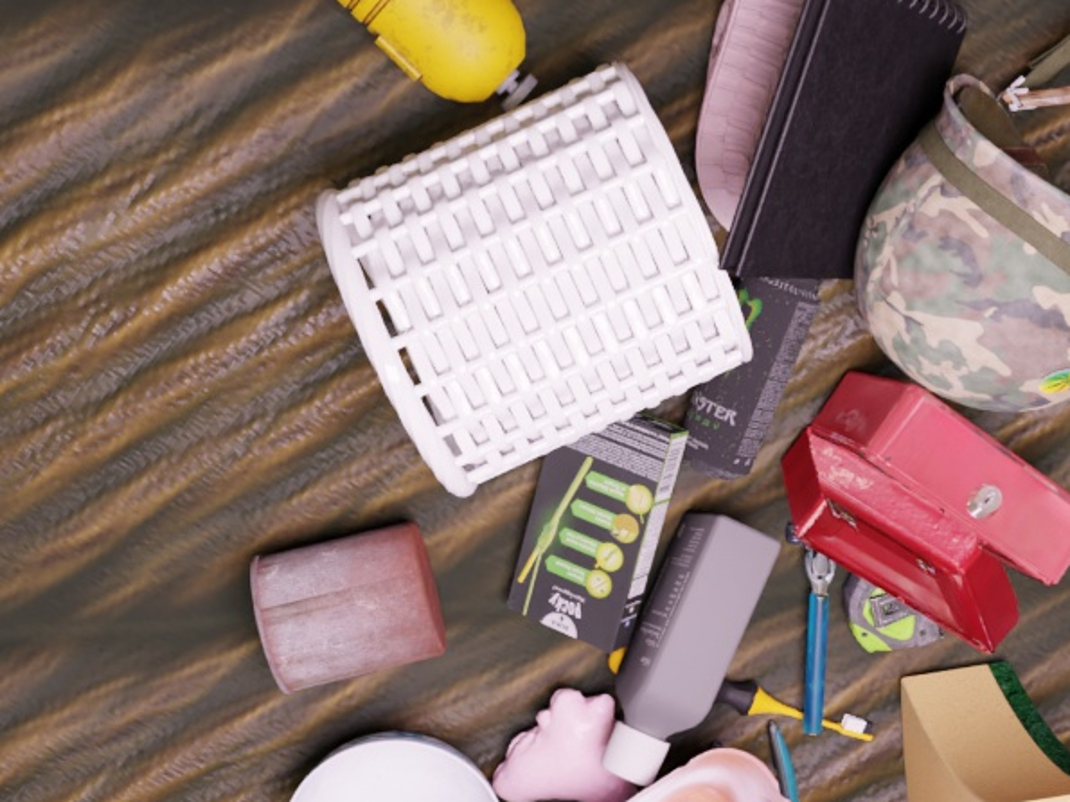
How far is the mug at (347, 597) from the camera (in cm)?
105.3
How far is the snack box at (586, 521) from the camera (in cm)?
104.8
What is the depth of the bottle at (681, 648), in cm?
104.4
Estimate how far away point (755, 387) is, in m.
1.003
